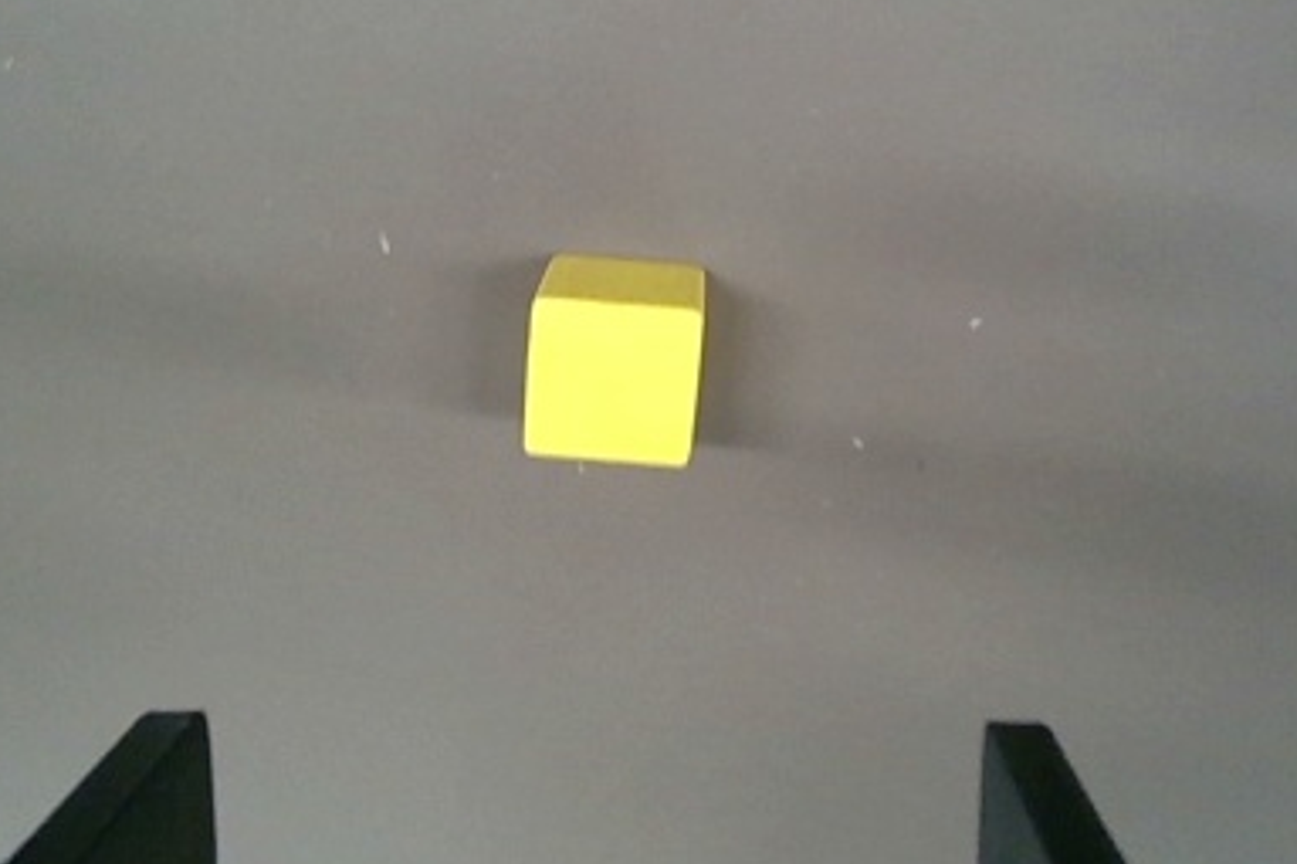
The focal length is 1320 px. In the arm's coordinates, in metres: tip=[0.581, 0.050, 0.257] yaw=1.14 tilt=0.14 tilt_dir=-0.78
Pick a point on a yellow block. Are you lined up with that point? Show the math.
Yellow block: at (614, 323)
Going straight down, the gripper lands at: (690, 274)
Offset right in the image ≈ -0.020 m
Offset up in the image ≈ -0.008 m
Image right, in the arm's axes = (cos(yaw), sin(yaw)) = (cos(1.14), sin(1.14)) = (0.418, 0.909)
Image up, in the arm's axes = (-sin(yaw), cos(yaw)) = (-0.909, 0.418)
Move = offset right × image right + offset up × image up = -0.020 × (0.418, 0.909) + (-0.008) × (-0.909, 0.418) = (-0.001, -0.022) m
New position = tip + move = (0.581, 0.050) + (-0.001, -0.022) = (0.580, 0.028) m
Distance to move = √((-0.001)² + (-0.022)²) = 0.022 m
Lined up (within 0.02 m)? 0.022 ≥ 0.02, so no
